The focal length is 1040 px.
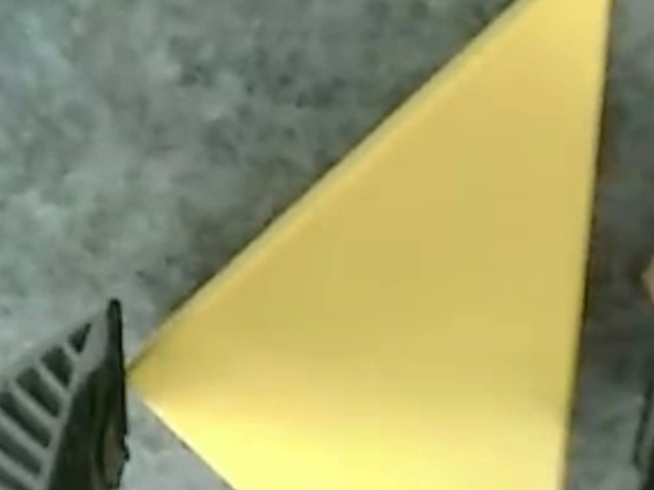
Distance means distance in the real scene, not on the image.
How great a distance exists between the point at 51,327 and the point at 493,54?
7.0 centimetres

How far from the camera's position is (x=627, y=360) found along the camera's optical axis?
0.14 m

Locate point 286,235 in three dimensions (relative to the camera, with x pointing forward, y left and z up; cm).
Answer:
(12.7, 0.5, 0.1)

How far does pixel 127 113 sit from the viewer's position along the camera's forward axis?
129 mm

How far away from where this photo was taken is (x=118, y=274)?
0.14 metres

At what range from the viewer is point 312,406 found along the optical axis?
5.16 inches

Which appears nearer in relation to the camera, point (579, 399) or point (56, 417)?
point (56, 417)

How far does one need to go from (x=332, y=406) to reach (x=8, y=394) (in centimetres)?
4.2

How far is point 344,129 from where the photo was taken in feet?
0.42

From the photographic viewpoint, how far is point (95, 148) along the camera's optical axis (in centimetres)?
13.1

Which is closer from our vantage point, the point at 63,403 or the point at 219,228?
the point at 63,403

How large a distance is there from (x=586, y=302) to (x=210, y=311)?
4.8 centimetres

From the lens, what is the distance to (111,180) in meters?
0.13

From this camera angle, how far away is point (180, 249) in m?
0.14

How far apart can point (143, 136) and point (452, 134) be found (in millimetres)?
39

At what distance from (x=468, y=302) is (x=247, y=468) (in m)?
0.04

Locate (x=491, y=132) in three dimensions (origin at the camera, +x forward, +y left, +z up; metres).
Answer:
(0.120, -0.019, 0.013)

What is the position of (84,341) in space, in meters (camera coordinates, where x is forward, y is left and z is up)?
(0.118, 0.028, -0.011)

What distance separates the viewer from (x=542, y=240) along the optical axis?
12.5cm

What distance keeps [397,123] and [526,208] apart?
0.059 feet
